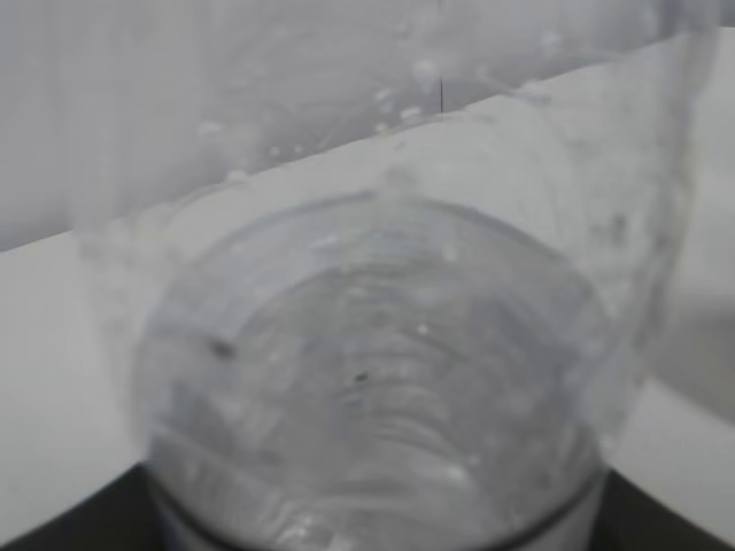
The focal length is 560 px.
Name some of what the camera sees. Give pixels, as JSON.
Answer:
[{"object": "clear bottle", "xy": [379, 346]}]

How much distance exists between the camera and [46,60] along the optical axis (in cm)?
33.1

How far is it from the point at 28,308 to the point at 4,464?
10.1 cm

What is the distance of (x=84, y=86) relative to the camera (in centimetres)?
33.6

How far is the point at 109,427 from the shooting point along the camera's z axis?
0.213 meters

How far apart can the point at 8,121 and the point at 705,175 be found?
420 mm

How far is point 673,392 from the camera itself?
0.674ft

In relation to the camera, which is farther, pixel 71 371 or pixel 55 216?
pixel 55 216

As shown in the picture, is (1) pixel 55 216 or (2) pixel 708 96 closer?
(1) pixel 55 216

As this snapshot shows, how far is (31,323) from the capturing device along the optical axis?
27.0 centimetres

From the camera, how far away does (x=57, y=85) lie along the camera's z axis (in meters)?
0.340

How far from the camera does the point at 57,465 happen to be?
0.651ft

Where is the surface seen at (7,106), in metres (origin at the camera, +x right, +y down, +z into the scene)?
(-0.208, -0.087, 0.329)

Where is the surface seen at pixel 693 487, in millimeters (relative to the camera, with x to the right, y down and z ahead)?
(98, 70, 172)

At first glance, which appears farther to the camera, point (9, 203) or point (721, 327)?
point (9, 203)

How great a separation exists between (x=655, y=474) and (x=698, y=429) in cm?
2.7

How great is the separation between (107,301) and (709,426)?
26.0 cm

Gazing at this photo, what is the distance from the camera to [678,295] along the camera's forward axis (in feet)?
0.833
